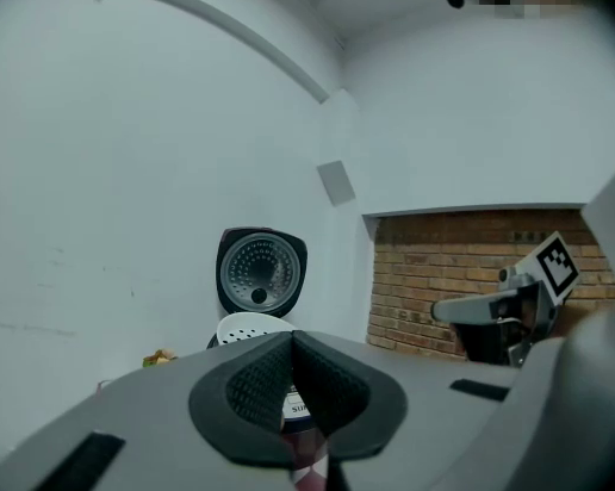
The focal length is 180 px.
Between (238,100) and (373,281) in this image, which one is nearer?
(238,100)

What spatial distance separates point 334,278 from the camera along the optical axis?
3.022 ft

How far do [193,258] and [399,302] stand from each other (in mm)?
956

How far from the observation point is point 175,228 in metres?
0.421

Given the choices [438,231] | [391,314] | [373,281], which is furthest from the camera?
[373,281]

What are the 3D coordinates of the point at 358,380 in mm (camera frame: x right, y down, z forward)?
(19, 48, 55)

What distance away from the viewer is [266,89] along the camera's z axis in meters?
0.642

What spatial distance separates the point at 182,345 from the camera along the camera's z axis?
0.415m

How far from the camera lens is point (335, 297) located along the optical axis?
898mm

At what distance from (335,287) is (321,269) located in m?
0.120

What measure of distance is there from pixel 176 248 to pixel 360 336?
0.965m

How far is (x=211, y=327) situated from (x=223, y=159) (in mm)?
550

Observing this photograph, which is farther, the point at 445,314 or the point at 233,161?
the point at 233,161

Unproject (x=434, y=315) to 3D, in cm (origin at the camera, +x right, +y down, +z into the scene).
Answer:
(15.9, 8.5, 19.3)

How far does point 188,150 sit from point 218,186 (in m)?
0.145

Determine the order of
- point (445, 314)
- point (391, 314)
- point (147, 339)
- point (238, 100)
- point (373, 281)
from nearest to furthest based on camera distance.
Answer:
point (445, 314) → point (147, 339) → point (238, 100) → point (391, 314) → point (373, 281)

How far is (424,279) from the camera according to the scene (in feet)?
2.689

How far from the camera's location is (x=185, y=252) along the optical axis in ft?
1.448

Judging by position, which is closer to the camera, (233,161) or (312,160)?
(233,161)

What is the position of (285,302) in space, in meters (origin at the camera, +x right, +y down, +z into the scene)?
(-0.066, 0.173, 0.527)

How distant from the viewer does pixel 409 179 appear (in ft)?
2.543

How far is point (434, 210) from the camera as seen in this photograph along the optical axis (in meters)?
0.725

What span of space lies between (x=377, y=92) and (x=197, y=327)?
4.920 feet
